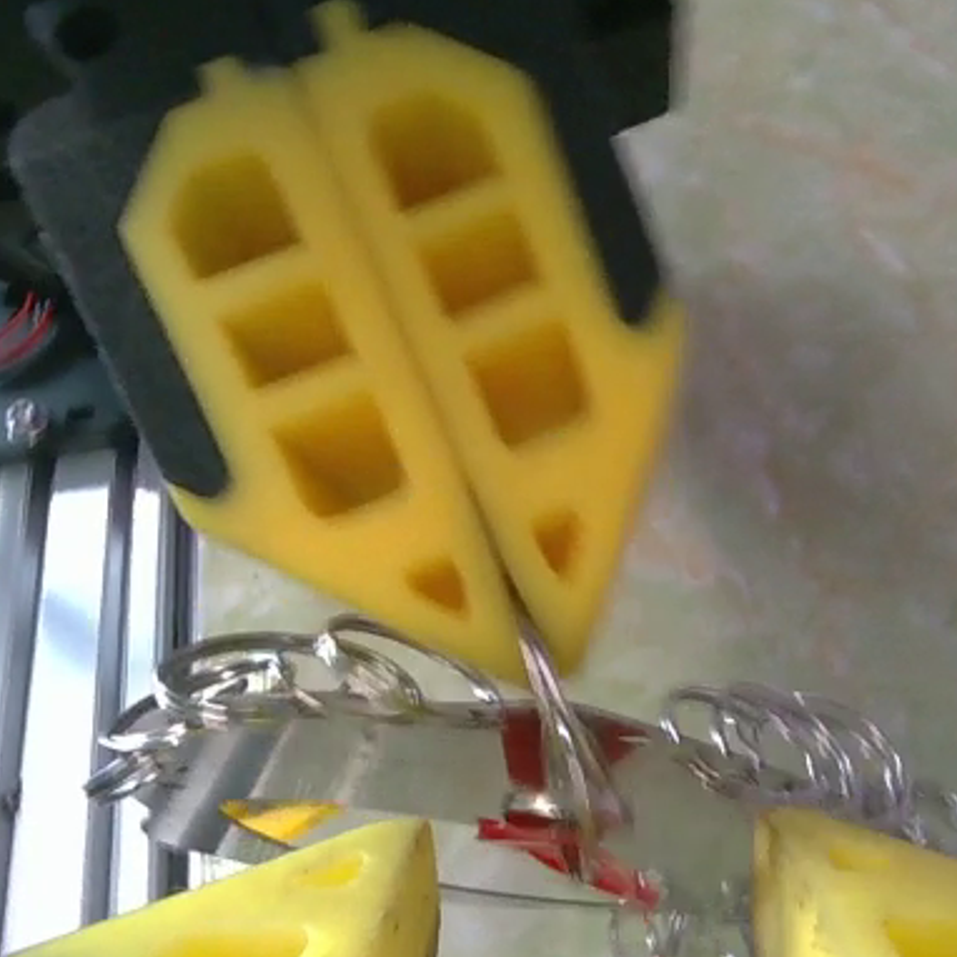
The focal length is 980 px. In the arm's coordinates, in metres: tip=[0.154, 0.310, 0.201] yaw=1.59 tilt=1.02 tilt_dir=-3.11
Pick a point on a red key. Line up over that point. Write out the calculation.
Red key: at (602, 870)
Spot straight below the gripper: (597, 893)
Gap right in the picture ≈ 0.001 m
Gap up in the picture ≈ 0.003 m
Picture right, in the arm's axes = (cos(yaw), sin(yaw)) = (cos(1.59), sin(1.59)) = (-0.019, 1.000)
Picture up, in the arm's axes = (-sin(yaw), cos(yaw)) = (-1.000, -0.019)
Move = gap right × picture right + gap up × picture up = 0.001 × (-0.019, 1.000) + 0.003 × (-1.000, -0.019) = (-0.003, 0.001) m
New position = tip + move = (0.154, 0.310) + (-0.003, 0.001) = (0.151, 0.311) m
Length of the move = √((-0.003)² + 0.001²) = 0.003 m
Lined up before moving (within 0.02 m)? 0.003 < 0.02, so yes
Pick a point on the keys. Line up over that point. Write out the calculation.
Keys: at (344, 770)
Spot straight below the gripper: (597, 893)
Gap right in the picture ≈ -0.027 m
Gap up in the picture ≈ 0.013 m
Picture right, in the arm's axes = (cos(yaw), sin(yaw)) = (cos(1.59), sin(1.59)) = (-0.019, 1.000)
Picture up, in the arm's axes = (-sin(yaw), cos(yaw)) = (-1.000, -0.019)
Move = gap right × picture right + gap up × picture up = -0.027 × (-0.019, 1.000) + 0.013 × (-1.000, -0.019) = (-0.012, -0.027) m
New position = tip + move = (0.154, 0.310) + (-0.012, -0.027) = (0.142, 0.283) m
Length of the move = √((-0.012)² + (-0.027)²) = 0.030 m
Lined up before moving (within 0.02 m)? 0.030 ≥ 0.02, so no
